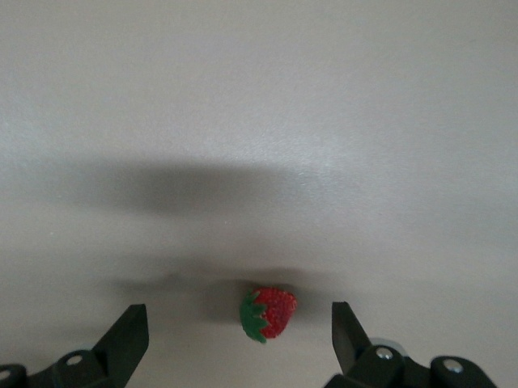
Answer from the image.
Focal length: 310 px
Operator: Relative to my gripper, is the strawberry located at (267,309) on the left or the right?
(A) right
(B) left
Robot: A
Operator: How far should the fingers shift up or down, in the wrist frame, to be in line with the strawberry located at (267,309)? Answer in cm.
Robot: Down: 1.1 centimeters.
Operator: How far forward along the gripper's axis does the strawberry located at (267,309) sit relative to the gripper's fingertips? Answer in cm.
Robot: 2.2 centimeters.
